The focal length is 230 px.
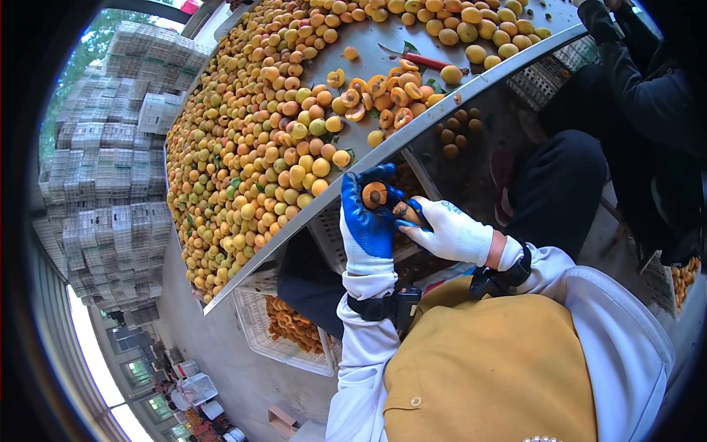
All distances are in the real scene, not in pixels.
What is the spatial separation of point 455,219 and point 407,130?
0.561 feet

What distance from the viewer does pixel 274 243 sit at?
1.606 feet

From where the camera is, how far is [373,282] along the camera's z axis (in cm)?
30.4

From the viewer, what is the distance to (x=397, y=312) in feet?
1.049

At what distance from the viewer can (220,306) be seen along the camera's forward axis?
1.391 meters

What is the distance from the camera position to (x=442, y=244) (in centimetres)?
28.7

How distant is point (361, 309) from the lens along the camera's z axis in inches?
12.45

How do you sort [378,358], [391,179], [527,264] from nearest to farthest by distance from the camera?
[527,264]
[378,358]
[391,179]

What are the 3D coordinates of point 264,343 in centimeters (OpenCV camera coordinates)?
(-55.8, 62.3, 95.6)

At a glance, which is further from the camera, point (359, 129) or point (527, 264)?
point (359, 129)

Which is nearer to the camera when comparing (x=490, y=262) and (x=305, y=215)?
(x=490, y=262)

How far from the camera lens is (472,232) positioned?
278mm

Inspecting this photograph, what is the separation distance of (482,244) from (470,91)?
247 millimetres

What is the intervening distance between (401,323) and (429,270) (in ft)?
1.671

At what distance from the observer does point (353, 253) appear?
0.307 m

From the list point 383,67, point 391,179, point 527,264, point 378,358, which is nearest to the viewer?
point 527,264

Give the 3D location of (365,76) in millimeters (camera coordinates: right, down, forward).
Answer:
(-15, -326, 427)

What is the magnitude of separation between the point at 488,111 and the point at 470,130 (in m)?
0.113

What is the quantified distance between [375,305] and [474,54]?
47.4 cm

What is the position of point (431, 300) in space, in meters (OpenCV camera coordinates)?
(0.107, 0.140, 0.382)

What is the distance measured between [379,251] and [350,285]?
0.214 feet

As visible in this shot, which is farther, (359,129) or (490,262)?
(359,129)

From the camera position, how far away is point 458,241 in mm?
278
